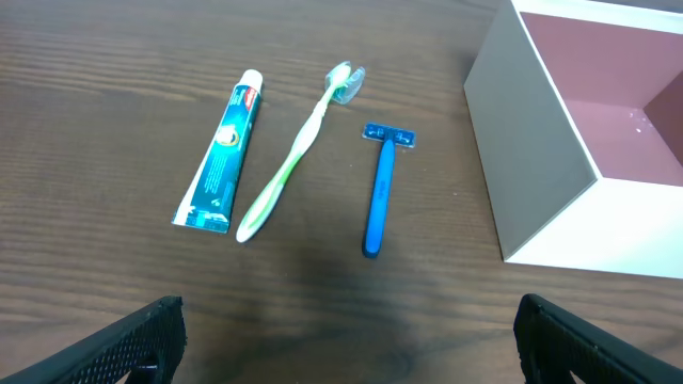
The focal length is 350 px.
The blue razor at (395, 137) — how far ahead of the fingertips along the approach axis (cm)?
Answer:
Roughly 20.0 cm.
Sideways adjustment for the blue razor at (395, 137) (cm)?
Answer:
Best guess: 4.2 cm to the right.
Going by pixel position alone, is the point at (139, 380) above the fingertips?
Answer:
No.
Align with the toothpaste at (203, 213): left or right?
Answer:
Left!
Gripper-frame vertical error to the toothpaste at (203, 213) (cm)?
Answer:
You'd move 3.6 cm down.
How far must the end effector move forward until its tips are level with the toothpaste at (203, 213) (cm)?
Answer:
Estimated 11.9 cm.
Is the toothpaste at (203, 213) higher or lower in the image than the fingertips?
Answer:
The toothpaste at (203, 213) is higher in the image.
